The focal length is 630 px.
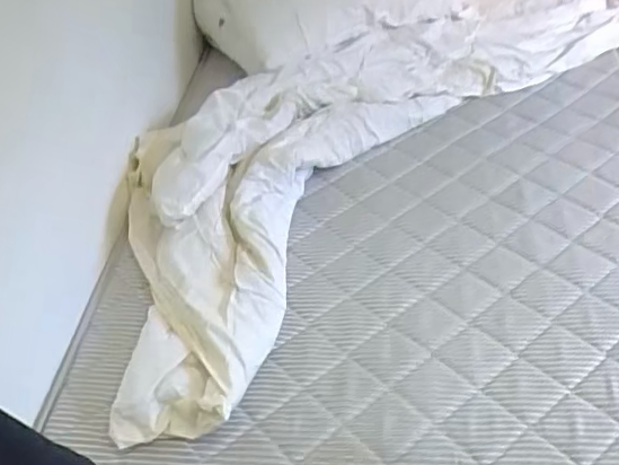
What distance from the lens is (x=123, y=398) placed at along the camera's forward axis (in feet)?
3.540

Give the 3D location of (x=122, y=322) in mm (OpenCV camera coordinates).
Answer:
(-383, 184, 1310)

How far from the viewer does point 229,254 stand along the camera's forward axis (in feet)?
4.209

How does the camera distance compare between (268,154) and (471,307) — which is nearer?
(471,307)

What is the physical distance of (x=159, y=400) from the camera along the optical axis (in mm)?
1071

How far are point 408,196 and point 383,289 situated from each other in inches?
11.45

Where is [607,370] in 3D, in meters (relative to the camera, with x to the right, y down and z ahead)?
(0.509, 0.236, 1.058)

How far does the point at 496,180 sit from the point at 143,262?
818mm

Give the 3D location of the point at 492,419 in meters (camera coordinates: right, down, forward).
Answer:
(0.299, 0.306, 1.023)

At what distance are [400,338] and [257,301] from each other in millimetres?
274

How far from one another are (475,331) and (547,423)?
21.0 centimetres

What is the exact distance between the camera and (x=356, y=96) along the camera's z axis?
157.4 cm

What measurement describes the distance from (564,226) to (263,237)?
0.632 meters

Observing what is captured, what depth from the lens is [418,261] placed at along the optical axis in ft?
4.293

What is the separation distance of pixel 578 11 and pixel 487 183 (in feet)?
2.559

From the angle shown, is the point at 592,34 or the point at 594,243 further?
the point at 592,34

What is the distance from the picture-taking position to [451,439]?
0.998 m

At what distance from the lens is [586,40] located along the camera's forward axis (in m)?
1.793

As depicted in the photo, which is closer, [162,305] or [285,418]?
[285,418]

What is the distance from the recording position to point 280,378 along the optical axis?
1.134m

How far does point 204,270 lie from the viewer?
4.317 ft

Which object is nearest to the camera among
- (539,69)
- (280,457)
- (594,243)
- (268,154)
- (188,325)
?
(280,457)

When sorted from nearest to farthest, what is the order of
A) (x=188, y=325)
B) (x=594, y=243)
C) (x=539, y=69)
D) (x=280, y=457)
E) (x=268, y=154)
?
(x=280, y=457) < (x=188, y=325) < (x=594, y=243) < (x=268, y=154) < (x=539, y=69)
